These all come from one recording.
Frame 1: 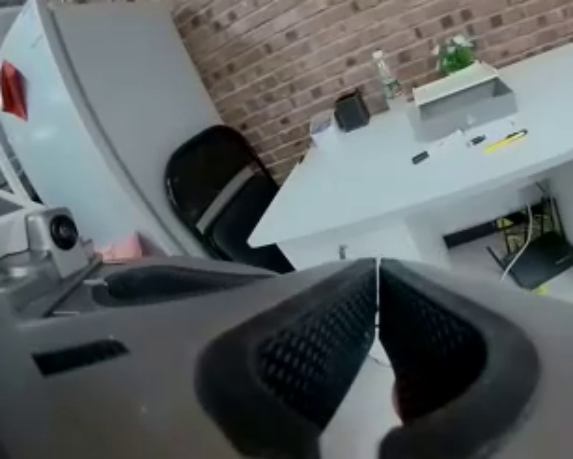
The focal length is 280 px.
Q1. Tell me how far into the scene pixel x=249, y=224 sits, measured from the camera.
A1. About 101.9 centimeters from the camera.

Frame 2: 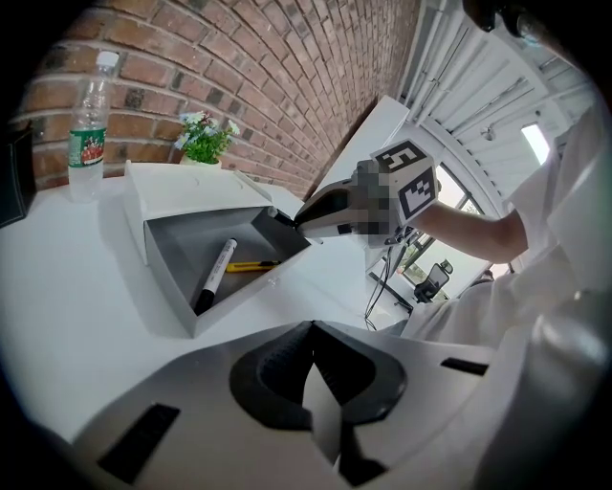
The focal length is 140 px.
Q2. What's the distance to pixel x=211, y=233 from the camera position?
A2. 21.7 centimeters.

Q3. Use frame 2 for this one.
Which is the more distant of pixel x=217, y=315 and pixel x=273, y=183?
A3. It's pixel x=273, y=183.

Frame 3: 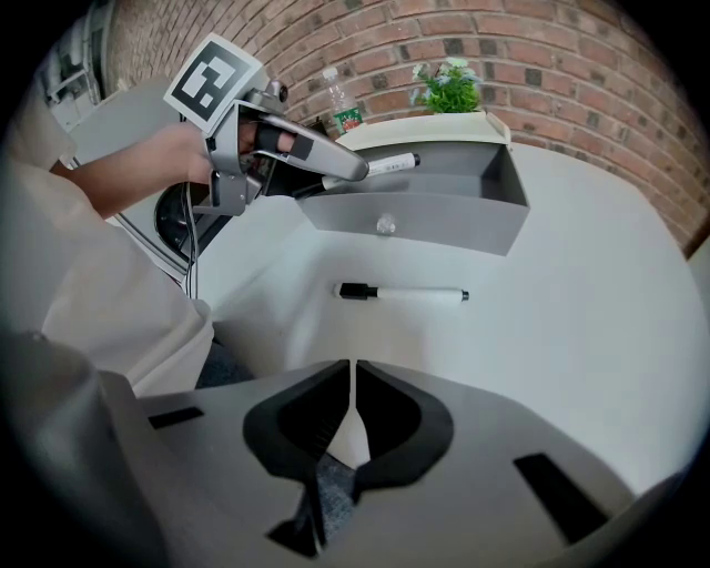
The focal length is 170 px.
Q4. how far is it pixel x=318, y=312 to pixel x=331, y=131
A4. Close to 56.9 centimeters.

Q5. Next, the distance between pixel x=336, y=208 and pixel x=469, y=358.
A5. Straight line: 18.9 centimeters.

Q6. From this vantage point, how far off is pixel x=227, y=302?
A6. Approximately 22.7 centimeters.

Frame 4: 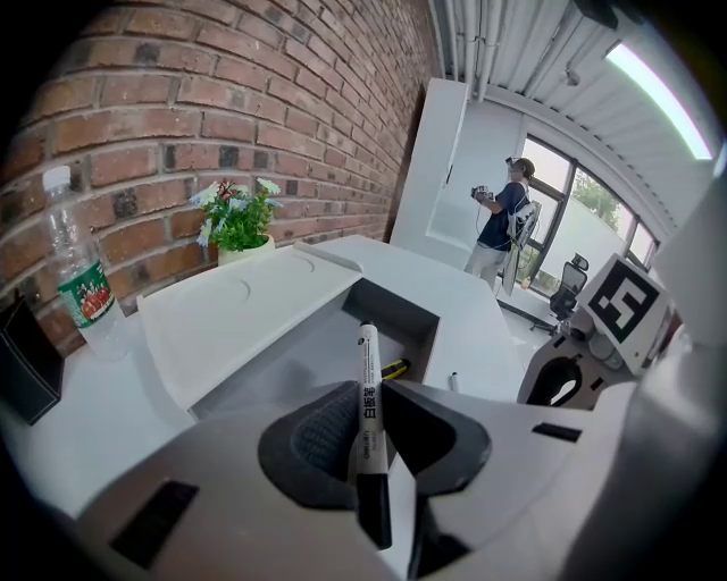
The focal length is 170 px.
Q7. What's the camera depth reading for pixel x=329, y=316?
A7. Estimated at 23.9 centimeters.

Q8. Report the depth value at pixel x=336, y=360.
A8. It's about 18.9 centimeters away.

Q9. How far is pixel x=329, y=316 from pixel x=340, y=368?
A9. About 8.1 centimeters.

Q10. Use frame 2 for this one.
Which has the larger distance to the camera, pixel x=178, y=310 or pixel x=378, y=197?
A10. Pixel x=378, y=197 is deeper.

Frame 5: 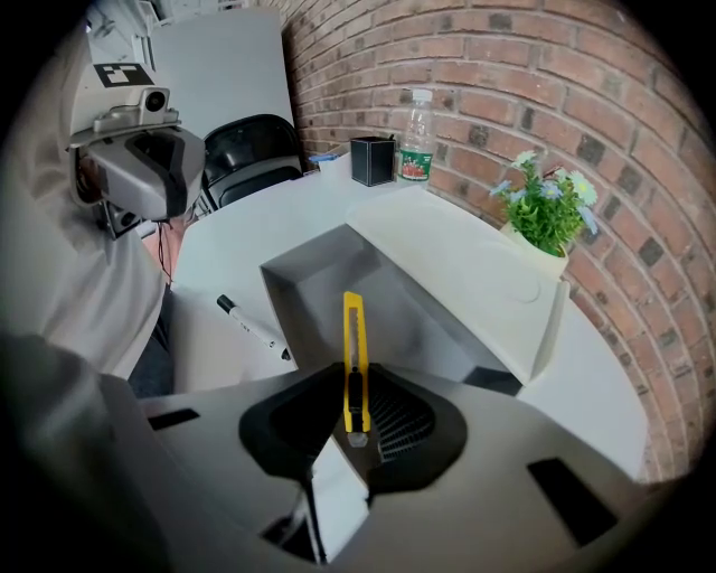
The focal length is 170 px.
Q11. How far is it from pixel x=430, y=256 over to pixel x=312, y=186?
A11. I get 43.5 centimeters.

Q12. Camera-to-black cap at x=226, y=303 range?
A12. The camera is 19.9 centimeters from the black cap at x=226, y=303.

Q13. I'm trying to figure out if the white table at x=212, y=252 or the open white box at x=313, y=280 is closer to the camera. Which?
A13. the open white box

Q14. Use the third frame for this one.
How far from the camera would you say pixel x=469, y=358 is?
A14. About 9.9 centimeters.

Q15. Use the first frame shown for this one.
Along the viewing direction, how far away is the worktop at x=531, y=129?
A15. Around 37.3 centimeters.

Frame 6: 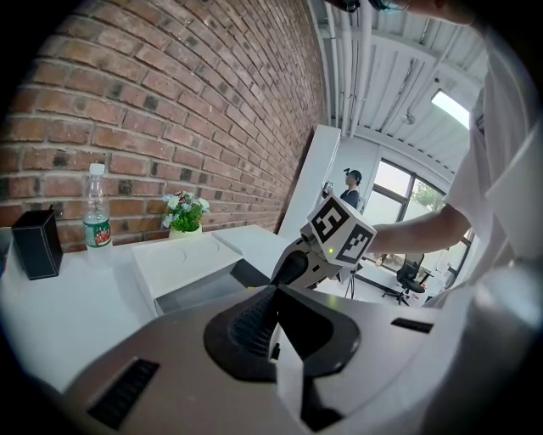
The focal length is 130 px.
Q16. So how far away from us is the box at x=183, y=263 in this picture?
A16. I'd say 21.7 centimeters.

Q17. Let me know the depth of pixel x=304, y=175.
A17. Around 121.4 centimeters.

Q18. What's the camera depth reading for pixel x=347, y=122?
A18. Pixel x=347, y=122 sits about 156.8 centimeters away.

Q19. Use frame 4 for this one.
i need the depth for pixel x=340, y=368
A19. Close to 18.2 centimeters.

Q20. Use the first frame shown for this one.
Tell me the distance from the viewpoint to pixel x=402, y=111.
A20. Depth: 80.9 centimeters.

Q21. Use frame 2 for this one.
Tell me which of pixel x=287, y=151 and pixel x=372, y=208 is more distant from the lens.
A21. Looks like pixel x=287, y=151.

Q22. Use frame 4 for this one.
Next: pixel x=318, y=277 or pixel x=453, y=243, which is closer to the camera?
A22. Pixel x=318, y=277 is the nearer one.

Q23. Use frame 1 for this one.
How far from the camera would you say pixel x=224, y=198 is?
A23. Approximately 98.1 centimeters.

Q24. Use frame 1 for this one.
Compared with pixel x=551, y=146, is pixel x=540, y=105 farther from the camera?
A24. yes

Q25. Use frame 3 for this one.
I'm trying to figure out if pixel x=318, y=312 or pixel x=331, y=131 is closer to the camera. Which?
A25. Pixel x=318, y=312, it seems.

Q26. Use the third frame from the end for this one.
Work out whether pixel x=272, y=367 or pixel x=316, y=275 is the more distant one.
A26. pixel x=316, y=275

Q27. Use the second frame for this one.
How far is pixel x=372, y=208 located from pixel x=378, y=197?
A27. Somewhere around 1.6 centimeters.

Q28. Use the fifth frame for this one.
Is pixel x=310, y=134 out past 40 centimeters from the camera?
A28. yes

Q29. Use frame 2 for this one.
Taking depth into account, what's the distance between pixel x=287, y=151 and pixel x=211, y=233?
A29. Somewhere around 64.9 centimeters.

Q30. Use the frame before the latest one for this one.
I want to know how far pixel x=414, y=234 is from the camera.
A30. 17.5 centimeters, roughly.

